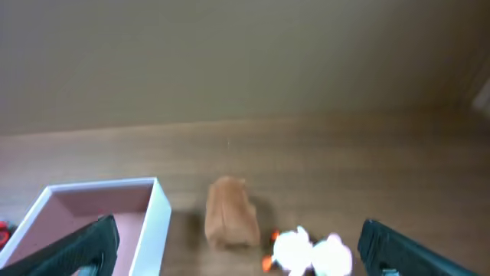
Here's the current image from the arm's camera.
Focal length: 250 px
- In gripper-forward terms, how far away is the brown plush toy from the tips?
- approx. 19.8 centimeters
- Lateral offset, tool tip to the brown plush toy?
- left by 1.8 centimeters
